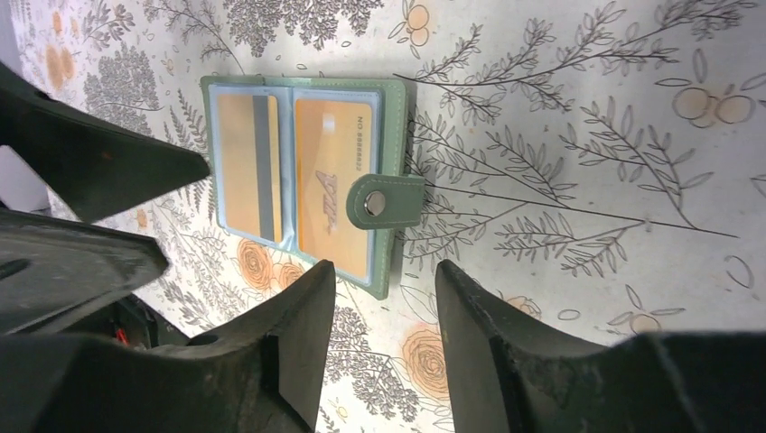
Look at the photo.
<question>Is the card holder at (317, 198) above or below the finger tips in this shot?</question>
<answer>Above</answer>
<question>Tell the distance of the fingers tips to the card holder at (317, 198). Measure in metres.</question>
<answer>About 0.075 m</answer>
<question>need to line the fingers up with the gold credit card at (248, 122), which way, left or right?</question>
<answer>Left</answer>
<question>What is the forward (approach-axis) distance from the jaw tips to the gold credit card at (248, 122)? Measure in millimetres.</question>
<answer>About 108 mm</answer>
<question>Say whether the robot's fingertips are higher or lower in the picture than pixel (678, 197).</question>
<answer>Lower</answer>
